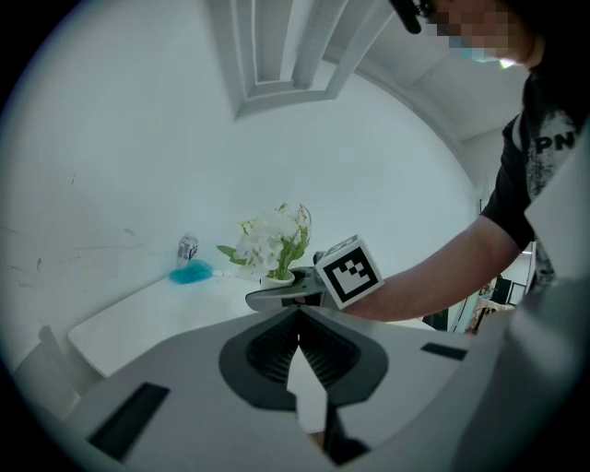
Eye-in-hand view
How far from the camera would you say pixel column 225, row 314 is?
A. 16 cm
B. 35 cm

B.

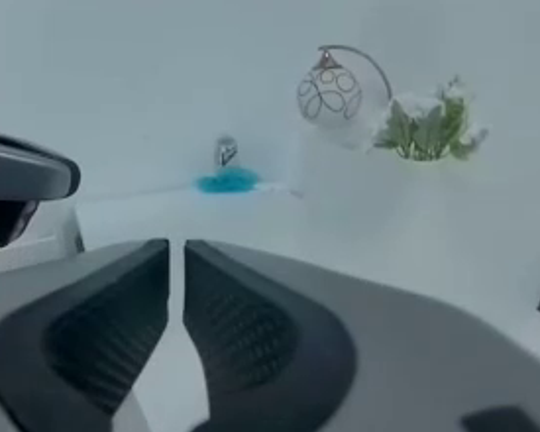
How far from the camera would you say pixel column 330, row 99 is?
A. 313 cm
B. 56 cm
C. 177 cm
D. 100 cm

B.

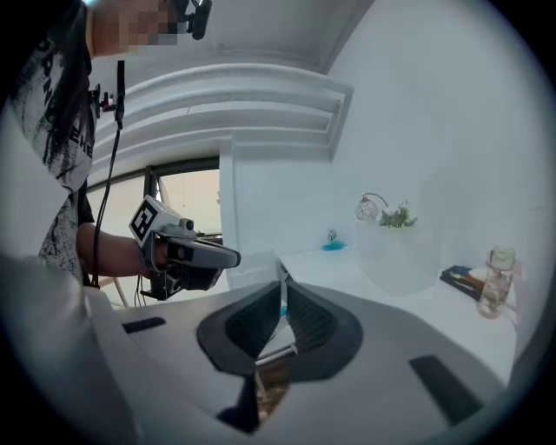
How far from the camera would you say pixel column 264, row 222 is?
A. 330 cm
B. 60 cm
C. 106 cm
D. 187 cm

C.

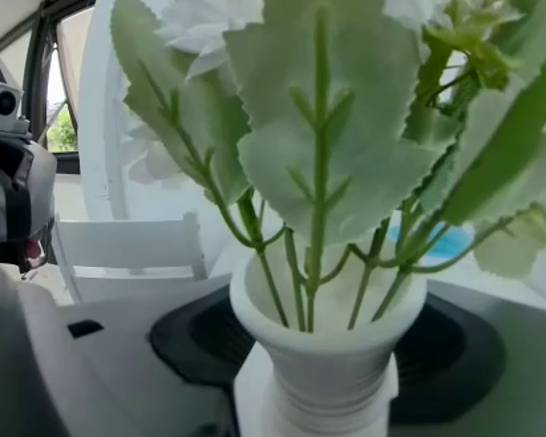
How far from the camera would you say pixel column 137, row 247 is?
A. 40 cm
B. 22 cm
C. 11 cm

A.

